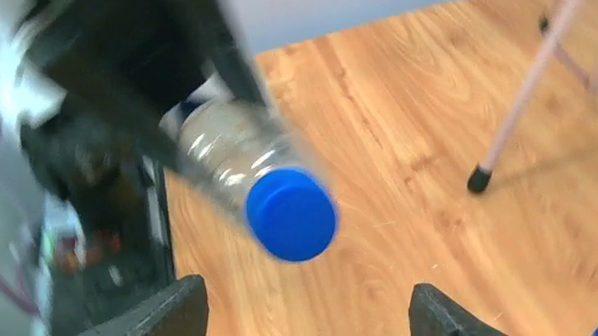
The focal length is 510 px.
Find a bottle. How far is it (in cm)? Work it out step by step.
Location: (242, 163)
Opposite edges: (227, 210), (291, 137)
Size in pixels = √((291 − 227)² + (210 − 137)²) = 97 px
Physical size ≈ 3.8 cm
Depth = focal length × physical size / size in pixels = 510 × 3.8 / 97 = 20.0 cm
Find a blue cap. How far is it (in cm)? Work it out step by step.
Location: (292, 217)
Opposite edges: (257, 181), (324, 248)
Size in pixels = √((324 − 257)² + (248 − 181)²) = 95 px
Physical size ≈ 3.3 cm
Depth = focal length × physical size / size in pixels = 510 × 3.3 / 95 = 17.7 cm
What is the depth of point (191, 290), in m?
0.135
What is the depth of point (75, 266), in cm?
52.5
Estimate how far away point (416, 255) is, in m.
0.485
